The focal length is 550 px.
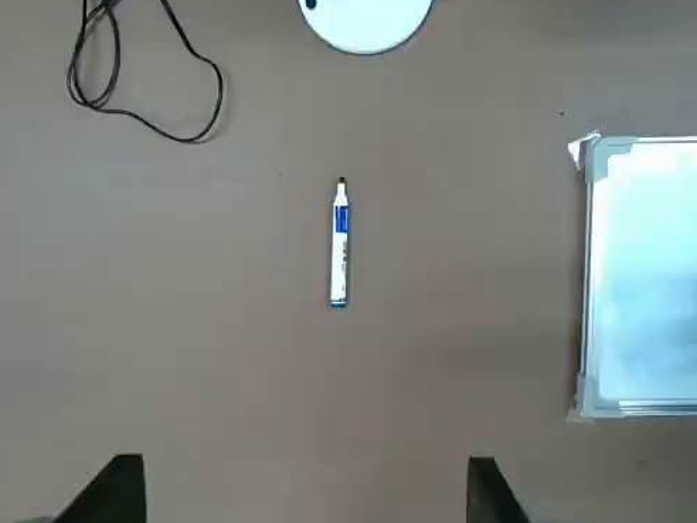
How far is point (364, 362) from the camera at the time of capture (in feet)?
1.964

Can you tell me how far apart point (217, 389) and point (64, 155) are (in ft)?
0.988

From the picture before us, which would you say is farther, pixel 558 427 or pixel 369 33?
pixel 558 427

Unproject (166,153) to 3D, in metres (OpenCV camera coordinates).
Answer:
(-0.193, -0.114, 0.584)

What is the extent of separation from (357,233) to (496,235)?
0.147 metres

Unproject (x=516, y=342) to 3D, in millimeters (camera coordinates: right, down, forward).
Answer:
(182, 88, 596)

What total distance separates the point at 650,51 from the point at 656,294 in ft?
0.817

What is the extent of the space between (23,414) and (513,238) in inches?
22.83

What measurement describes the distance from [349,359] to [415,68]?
31.4 cm

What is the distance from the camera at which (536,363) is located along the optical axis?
1.960ft

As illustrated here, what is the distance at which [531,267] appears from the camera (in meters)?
0.590

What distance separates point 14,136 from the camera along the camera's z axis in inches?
22.98

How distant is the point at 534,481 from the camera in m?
0.606

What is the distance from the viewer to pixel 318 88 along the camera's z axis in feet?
1.896

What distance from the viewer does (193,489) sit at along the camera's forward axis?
2.005 ft

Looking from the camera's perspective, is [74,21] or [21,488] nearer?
[74,21]

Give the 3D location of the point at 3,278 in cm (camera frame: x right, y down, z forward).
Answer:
(-38.1, 1.9, 59.5)

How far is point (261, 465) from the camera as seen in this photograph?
60.8cm

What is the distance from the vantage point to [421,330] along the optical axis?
1.955 ft

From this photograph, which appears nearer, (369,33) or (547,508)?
(369,33)

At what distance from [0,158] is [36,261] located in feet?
0.381
